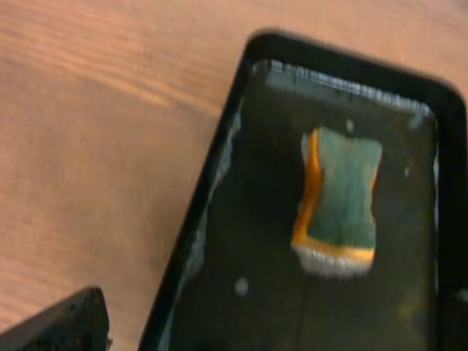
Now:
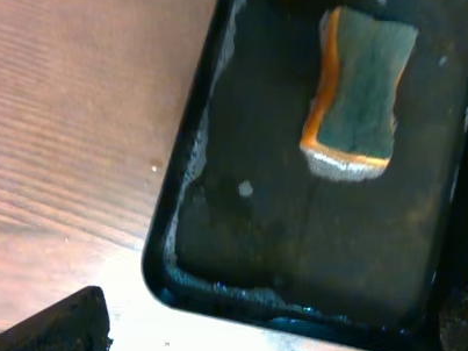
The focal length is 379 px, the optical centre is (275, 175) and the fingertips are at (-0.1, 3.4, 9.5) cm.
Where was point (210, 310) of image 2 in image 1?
out of view
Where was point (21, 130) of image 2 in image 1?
[28, 233]
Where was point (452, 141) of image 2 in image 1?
[427, 238]
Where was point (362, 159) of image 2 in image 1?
[349, 251]
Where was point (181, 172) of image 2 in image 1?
[180, 268]
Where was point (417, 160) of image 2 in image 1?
[399, 257]
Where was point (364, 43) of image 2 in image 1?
[340, 155]
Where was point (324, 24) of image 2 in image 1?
[305, 144]
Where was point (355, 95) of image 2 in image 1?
[337, 195]
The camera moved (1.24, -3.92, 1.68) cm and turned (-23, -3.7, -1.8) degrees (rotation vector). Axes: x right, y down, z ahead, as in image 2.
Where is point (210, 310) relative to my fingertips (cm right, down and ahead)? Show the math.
Same point in image 1: out of view, so can't triangulate
Depth by eye ≈ 22.1 cm
Right of the camera = (x − centre x) × depth ÷ focal length = (210 − 275) × 22.1 ÷ 379 = -3.8 cm
Down from the camera = (y − centre y) × depth ÷ focal length = (310 − 175) × 22.1 ÷ 379 = 7.9 cm
Offset = (right, down, depth) − fingertips = (-3.8, 7.9, 22.1) − (-0.1, 3.4, 9.5) = (-3.7, 4.5, 12.6) cm
Between the fingers? no
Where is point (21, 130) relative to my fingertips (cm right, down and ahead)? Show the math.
Same point in image 1: (28, 233)
Lens distortion: small
With the camera's turn undone = (28, 233) rotated by (23, 3.7, 1.8) degrees = (57, 72)
Disparity in y = 72 − 130 = -58 px
Pixels from centre = 72 − 175 = -103 px
Depth = (focal length × move down − pixels from centre × move ahead) ÷ disparity = (379 × (-3.92) − (-103) × 1.68) ÷ (-58) = (-1485.68 − (-173.04)) ÷ (-58) = -1312.64 ÷ (-58) = 22.6 cm
Right of the camera ≈ -15.4 cm
Down from the camera ≈ -2.7 cm
Offset = (right, down, depth) − fingertips = (-15.4, -2.7, 22.6) − (-0.1, 3.4, 9.5) = (-15.3, -6.1, 13.1) cm
Between the fingers? no
